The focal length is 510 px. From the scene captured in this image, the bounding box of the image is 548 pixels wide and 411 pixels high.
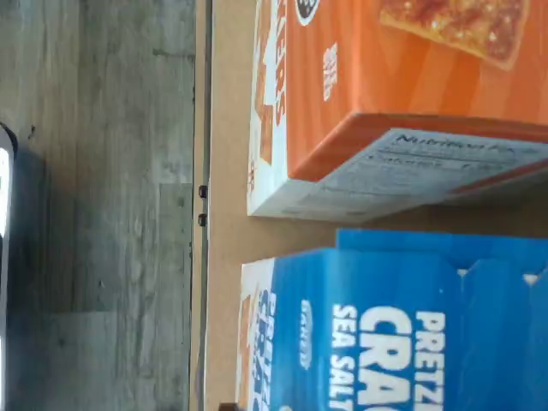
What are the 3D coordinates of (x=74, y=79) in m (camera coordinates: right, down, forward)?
(-0.402, -0.263, 1.010)

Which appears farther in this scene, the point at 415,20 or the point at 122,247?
the point at 122,247

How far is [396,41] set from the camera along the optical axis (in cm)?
11.6

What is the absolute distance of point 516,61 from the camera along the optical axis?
119 mm

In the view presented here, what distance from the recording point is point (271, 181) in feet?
0.746

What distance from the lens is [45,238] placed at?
969 mm

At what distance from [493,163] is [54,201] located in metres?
0.962

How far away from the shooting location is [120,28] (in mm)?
1037

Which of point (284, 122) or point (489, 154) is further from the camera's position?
point (284, 122)

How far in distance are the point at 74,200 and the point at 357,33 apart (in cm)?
96.0

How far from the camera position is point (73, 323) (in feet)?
3.150

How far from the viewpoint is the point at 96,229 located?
0.986m

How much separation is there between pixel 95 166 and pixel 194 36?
0.332 m

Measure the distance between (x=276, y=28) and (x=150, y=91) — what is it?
2.849ft

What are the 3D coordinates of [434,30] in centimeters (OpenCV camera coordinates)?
(3.4, -4.1, 11.7)

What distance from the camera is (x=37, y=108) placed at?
0.992 meters

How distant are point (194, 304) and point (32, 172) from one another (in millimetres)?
394

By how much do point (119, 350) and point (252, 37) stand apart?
31.00 inches

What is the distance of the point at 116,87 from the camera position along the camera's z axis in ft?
3.354

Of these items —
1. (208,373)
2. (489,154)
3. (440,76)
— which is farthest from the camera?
(208,373)

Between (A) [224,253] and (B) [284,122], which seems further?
(A) [224,253]

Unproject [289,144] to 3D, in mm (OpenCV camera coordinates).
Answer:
(3, -26, 187)

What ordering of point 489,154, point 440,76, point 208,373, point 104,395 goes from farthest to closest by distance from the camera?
1. point 104,395
2. point 208,373
3. point 489,154
4. point 440,76
